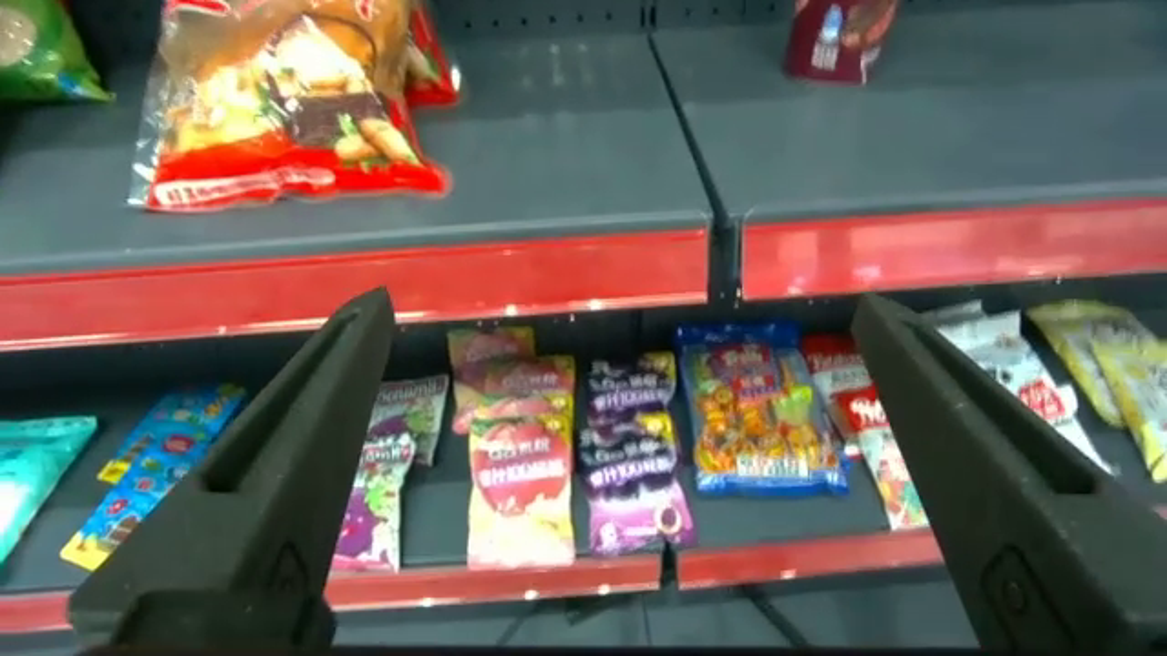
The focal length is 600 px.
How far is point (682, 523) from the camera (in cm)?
61.2
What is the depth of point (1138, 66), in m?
0.444
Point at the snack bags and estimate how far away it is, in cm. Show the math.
Pixel: (611, 454)
Opposite edges: (579, 458), (677, 449)
Apparent size = √((677 - 579)² + (458 - 449)²) = 98 px
Actual size ≈ 10.9 cm
Depth = focal length × actual size / apparent size = 600 × 10.9 / 98 = 66.7 cm
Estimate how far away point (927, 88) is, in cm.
42.8
